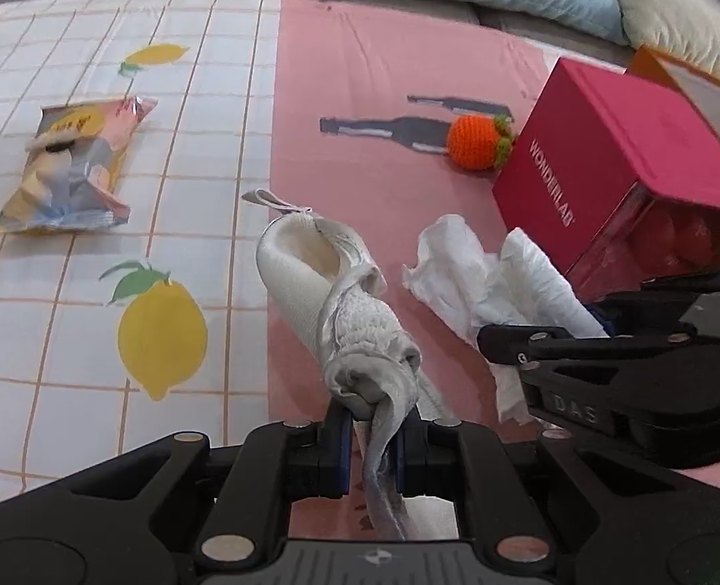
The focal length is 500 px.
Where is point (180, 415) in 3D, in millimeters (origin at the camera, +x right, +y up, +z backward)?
(-87, -59, -228)

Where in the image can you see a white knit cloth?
(329, 271)

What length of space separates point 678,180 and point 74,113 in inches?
14.48

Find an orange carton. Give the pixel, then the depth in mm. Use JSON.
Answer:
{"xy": [712, 89], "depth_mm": 377}

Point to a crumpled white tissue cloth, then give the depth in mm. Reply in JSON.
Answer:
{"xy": [470, 271], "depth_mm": 252}

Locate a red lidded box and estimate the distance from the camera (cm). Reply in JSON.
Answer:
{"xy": [625, 170], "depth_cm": 21.9}

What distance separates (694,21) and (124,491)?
88.8cm

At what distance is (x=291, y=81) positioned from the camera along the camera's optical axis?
15.64 inches

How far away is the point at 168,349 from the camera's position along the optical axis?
0.246 metres

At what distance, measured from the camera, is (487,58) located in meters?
0.491

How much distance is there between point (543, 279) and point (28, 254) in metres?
0.288

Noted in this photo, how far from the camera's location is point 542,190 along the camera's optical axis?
11.65 inches

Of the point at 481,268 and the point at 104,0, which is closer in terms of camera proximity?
the point at 481,268

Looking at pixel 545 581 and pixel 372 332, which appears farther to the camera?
pixel 372 332

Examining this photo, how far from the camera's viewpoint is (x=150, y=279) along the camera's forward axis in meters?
0.267

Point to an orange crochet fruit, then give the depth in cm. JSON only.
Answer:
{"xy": [477, 141], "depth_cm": 34.9}

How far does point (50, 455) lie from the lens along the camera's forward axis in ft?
0.653

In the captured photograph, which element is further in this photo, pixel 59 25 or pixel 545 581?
pixel 59 25

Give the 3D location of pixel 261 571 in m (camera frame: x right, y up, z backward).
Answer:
(-0.013, -0.035, -0.056)

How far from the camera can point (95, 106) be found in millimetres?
285

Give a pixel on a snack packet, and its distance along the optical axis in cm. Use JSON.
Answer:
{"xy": [73, 163], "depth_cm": 24.2}

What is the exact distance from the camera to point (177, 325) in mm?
255

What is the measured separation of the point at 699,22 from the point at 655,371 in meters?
0.778
